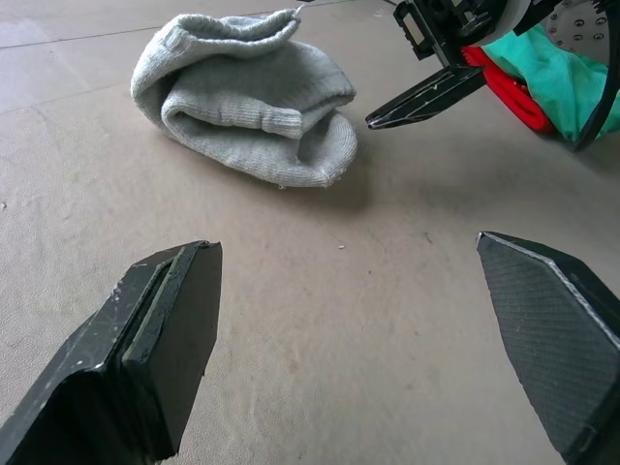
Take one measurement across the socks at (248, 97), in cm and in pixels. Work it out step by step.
Physical size ≈ 12.3 cm
Opposite edges: (135, 102), (355, 94)
Apparent size = √((355 - 135)² + (102 - 94)²) = 220 px
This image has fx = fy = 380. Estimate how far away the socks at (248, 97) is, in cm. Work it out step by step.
Depth = focal length × physical size / apparent size = 380 × 12.3 / 220 = 21.2 cm
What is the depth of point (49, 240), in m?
0.153
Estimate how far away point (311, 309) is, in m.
0.171
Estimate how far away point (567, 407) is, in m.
0.064
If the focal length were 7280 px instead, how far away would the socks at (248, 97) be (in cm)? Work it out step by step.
Depth = focal length × physical size / apparent size = 7280 × 12.3 / 220 = 407.0 cm
